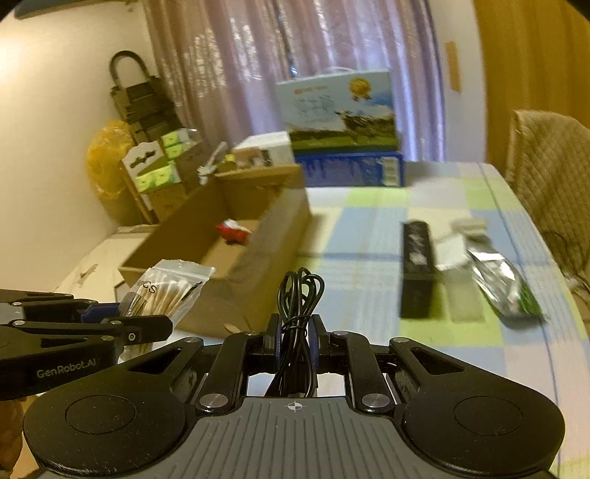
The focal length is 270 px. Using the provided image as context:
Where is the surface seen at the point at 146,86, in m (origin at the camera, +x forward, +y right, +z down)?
(1.579, -1.123, -1.278)

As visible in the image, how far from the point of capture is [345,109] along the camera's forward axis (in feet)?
1.866

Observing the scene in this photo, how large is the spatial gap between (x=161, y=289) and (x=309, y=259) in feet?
1.116

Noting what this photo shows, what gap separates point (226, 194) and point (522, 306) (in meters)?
0.626

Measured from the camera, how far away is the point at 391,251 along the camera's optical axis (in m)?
0.470

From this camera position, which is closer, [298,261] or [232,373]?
[232,373]

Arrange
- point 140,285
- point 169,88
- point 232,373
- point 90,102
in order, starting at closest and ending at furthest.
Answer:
point 232,373 → point 140,285 → point 90,102 → point 169,88

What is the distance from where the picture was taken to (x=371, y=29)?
3.596 ft

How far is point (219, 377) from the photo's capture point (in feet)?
0.219

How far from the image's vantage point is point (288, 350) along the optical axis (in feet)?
0.383

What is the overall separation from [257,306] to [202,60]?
6.223 ft

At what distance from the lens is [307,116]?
61.1 centimetres

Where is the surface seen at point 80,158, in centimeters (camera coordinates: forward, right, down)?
(127.2, -134.4, -60.5)

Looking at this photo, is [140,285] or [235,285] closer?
[140,285]

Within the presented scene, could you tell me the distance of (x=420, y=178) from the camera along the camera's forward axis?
0.660 m

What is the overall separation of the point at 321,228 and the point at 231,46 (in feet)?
5.205

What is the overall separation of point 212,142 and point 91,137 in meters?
0.912

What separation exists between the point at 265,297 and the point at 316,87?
1.598 feet

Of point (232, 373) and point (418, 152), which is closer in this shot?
point (232, 373)

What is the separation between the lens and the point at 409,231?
37.8cm

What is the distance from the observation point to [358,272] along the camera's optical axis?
1.472 ft

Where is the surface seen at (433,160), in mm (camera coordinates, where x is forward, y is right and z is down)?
(1448, 836, -571)

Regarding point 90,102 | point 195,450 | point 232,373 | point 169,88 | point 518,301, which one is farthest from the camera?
point 169,88
